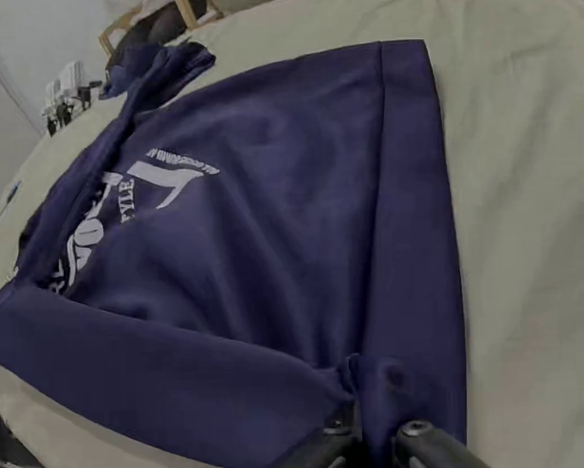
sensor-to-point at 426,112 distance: 8.2 inches.
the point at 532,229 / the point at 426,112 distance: 4.5 inches.
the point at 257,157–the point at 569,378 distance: 9.6 inches.
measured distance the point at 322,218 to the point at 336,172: 1.4 inches.
